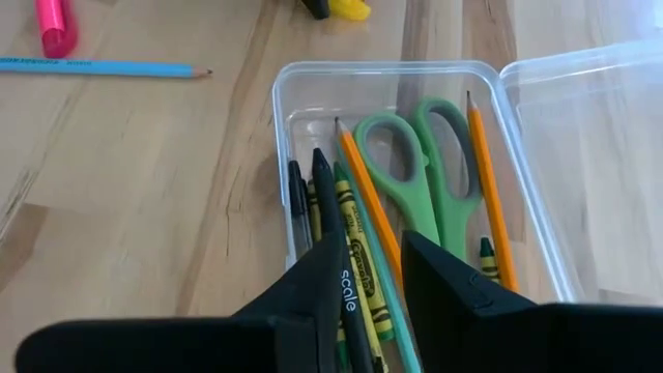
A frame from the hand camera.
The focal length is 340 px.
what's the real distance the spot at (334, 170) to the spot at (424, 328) 114mm
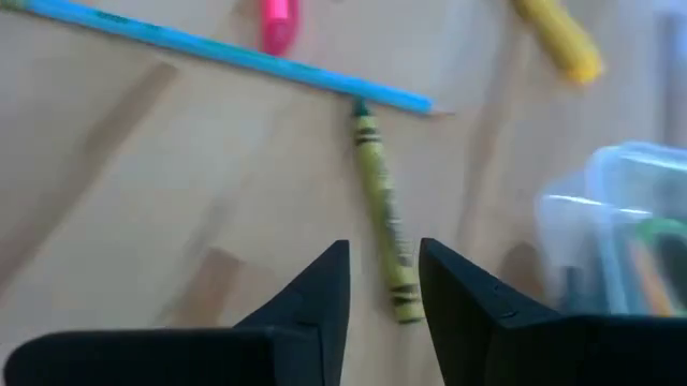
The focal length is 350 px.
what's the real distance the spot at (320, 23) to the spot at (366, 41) 23mm
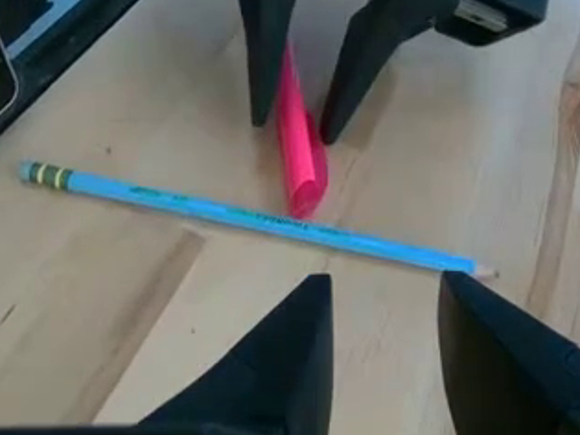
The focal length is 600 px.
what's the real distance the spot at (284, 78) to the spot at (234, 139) 38mm
